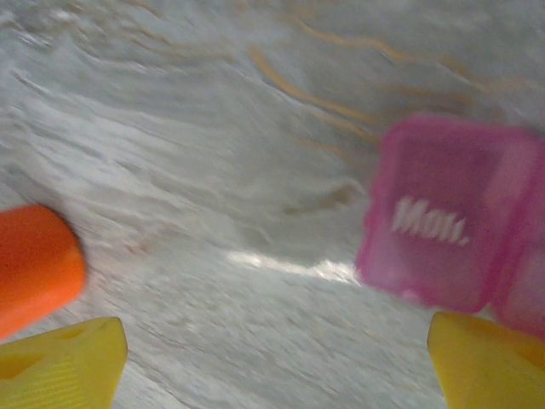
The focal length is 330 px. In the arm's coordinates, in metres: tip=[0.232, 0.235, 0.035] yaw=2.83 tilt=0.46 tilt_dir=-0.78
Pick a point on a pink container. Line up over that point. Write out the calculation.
Pink container: at (443, 213)
Going straight down, the gripper lands at: (302, 295)
Gap right in the image ≈ 0.040 m
Gap up in the image ≈ 0.034 m
Image right, in the arm's axes = (cos(yaw), sin(yaw)) = (cos(2.83), sin(2.83)) = (-0.952, 0.307)
Image up, in the arm's axes = (-sin(yaw), cos(yaw)) = (-0.307, -0.952)
Move = gap right × image right + gap up × image up = 0.040 × (-0.952, 0.307) + 0.034 × (-0.307, -0.952) = (-0.049, -0.020) m
Target = tip + move = (0.232, 0.235) + (-0.049, -0.020) = (0.183, 0.215) m
Distance to move = √((-0.049)² + (-0.020)²) = 0.053 m
Lined up before moving (within 0.02 m)? 0.053 ≥ 0.02, so no
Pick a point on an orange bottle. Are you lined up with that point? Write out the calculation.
Orange bottle: at (35, 261)
Going straight down, the gripper lands at: (302, 295)
Gap right in the image ≈ -0.107 m
Gap up in the image ≈ 0.006 m
Image right, in the arm's axes = (cos(yaw), sin(yaw)) = (cos(2.83), sin(2.83)) = (-0.952, 0.307)
Image up, in the arm's axes = (-sin(yaw), cos(yaw)) = (-0.307, -0.952)
Move = gap right × image right + gap up × image up = -0.107 × (-0.952, 0.307) + 0.006 × (-0.307, -0.952) = (0.100, -0.039) m
Target = tip + move = (0.232, 0.235) + (0.100, -0.039) = (0.332, 0.196) m
Distance to move = √(0.100² + (-0.039)²) = 0.107 m
Lined up (within 0.02 m)? 0.107 ≥ 0.02, so no
